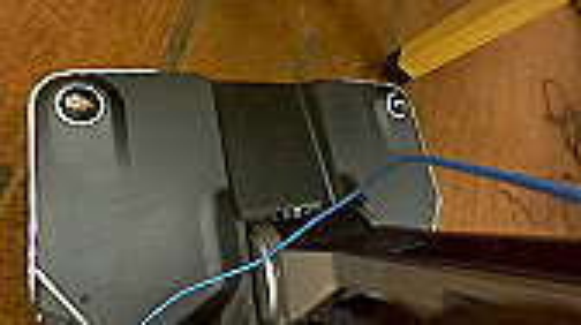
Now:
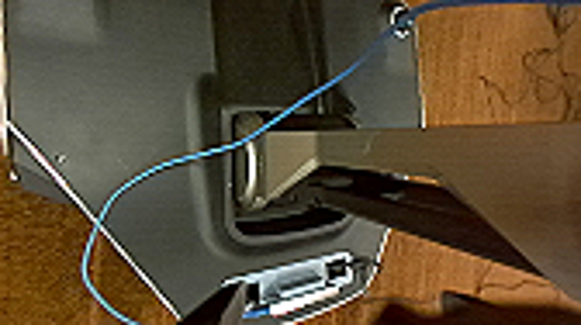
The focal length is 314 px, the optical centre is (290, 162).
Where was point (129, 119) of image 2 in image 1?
[149, 246]
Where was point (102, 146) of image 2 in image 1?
[123, 279]
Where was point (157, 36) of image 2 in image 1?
[171, 162]
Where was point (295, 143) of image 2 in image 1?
[313, 263]
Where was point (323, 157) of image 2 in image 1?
[342, 279]
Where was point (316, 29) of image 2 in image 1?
[317, 125]
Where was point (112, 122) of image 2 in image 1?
[133, 253]
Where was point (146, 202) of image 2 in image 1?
out of view
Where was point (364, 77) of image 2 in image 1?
[370, 162]
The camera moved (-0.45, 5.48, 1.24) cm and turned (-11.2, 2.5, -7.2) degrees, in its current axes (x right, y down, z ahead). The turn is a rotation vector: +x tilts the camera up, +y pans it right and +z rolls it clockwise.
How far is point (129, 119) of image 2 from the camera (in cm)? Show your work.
In image 1: (149, 246)
Lens distortion: small
With the camera's turn undone = (149, 246) rotated by (11.2, -2.5, 7.2) degrees = (131, 165)
Disparity in y = 165 − 119 = 46 px
Pixels from centre = 165 − 162 = 3 px
Depth = (focal length × move down − pixels from centre × move ahead) / disparity = (314 × 5.48 − 3 × 1.24) / 46 = (1720.72 − 3.72) / 46 = 1717 / 46 = 37.3 cm
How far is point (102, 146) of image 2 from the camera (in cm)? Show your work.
In image 1: (123, 279)
Lens distortion: small
With the camera's turn undone = (123, 279) rotated by (11.2, -2.5, 7.2) degrees = (104, 193)
Disparity in y = 193 − 146 = 47 px
Pixels from centre = 193 − 162 = 31 px
Depth = (focal length × move down − pixels from centre × move ahead) / disparity = (314 × 5.48 − 31 × 1.24) / 47 = (1720.72 − 38.44) / 47 = 1682.28 / 47 = 35.8 cm
